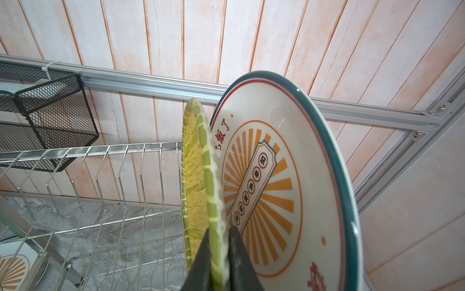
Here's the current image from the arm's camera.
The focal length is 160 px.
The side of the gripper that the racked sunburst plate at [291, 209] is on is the right.
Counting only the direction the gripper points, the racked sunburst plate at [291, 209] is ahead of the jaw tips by 0.6 centimetres.
